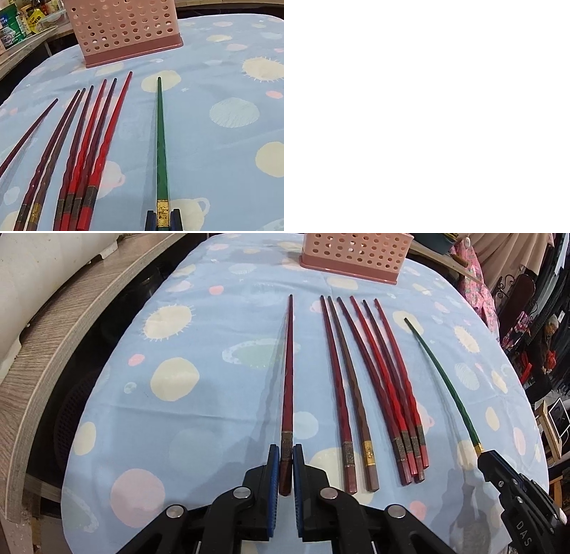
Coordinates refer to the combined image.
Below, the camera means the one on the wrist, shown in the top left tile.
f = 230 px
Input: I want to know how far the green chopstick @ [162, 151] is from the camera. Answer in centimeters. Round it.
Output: 17 cm.
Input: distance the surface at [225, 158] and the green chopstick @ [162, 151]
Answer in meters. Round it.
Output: 0.05 m.
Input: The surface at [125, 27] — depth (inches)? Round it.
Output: 15 in.
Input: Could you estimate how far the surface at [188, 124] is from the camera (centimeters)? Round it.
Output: 21 cm.
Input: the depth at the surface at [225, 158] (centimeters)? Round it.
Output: 17 cm.
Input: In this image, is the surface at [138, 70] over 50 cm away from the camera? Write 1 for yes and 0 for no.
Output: 0
